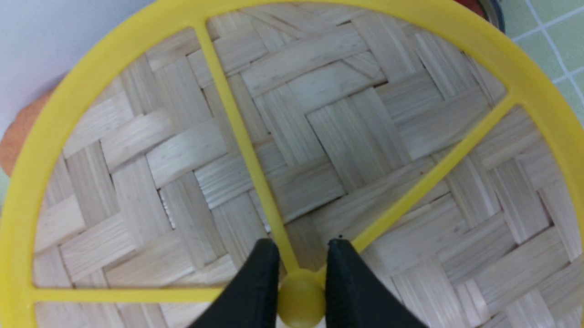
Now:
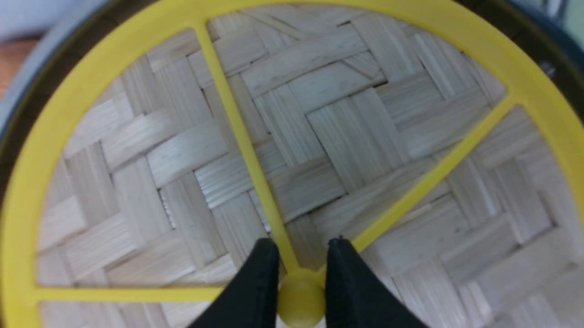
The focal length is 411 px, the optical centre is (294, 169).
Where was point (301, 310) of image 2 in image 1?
moved
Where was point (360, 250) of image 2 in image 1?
on the gripper
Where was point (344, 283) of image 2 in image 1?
on the gripper
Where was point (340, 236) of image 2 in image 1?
on the gripper
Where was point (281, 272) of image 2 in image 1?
on the gripper
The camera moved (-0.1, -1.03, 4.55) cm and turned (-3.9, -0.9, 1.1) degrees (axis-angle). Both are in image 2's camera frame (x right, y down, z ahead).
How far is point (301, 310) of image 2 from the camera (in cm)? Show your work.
Same point in image 1: it moved, so can't triangulate
Depth by eye ≈ 10.3 cm
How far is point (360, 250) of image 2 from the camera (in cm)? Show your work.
Same point in image 1: it moves with the camera, so can't triangulate
Depth by eye ≈ 11.7 cm
